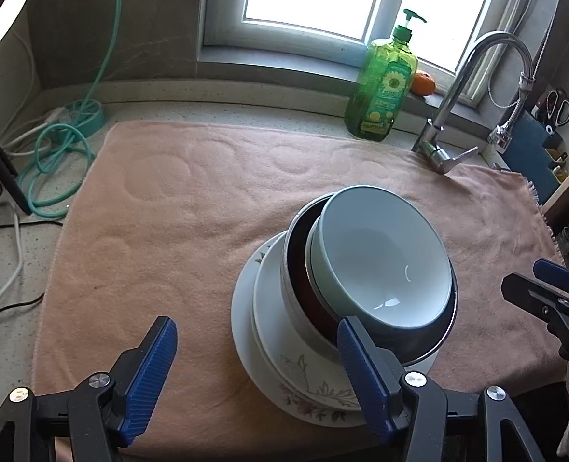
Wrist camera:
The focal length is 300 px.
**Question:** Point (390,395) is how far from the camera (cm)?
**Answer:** 6.9 cm

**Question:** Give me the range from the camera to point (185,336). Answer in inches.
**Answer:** 9.4 in

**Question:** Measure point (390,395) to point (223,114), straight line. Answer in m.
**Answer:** 0.537 m

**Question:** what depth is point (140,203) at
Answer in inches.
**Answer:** 12.2 in

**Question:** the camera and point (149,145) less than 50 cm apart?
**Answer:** Yes

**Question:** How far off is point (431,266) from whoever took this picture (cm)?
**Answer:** 20.3 cm

